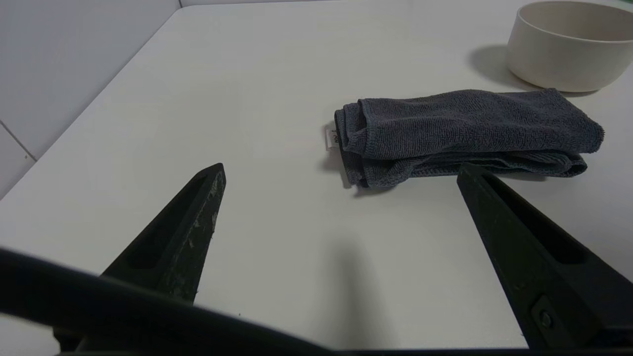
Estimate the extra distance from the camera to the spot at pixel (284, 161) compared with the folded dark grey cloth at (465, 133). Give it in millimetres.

55

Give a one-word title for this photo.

Tabletop

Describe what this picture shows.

A folded dark grey cloth lies on a white surface near a cream-coloured bowl or cup, with black gripper fingers in the foreground.

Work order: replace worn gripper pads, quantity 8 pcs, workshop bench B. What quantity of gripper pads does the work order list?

The work order lists 8 pcs.

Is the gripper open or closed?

The gripper is open.

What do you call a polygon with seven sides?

A heptagon

